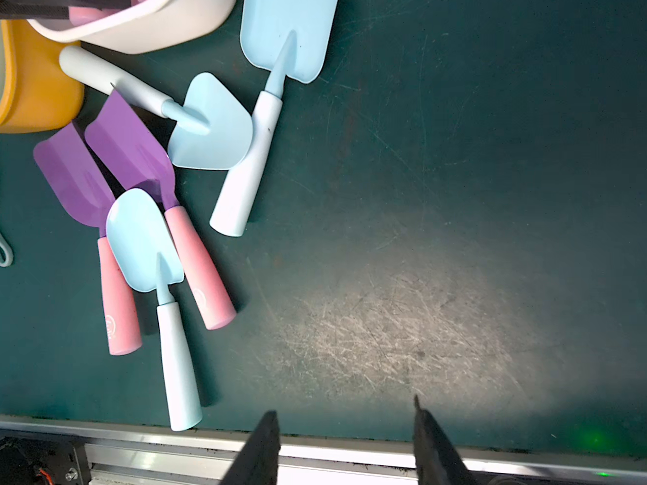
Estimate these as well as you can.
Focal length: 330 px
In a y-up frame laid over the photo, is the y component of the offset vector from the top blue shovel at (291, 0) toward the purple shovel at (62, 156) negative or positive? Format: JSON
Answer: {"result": "negative"}
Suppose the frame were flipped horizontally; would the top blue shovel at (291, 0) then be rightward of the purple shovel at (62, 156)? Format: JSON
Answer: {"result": "no"}
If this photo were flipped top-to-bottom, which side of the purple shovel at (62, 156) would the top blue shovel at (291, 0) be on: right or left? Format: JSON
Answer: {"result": "right"}
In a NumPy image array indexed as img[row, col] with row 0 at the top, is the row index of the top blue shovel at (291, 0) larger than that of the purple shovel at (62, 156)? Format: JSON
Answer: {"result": "no"}
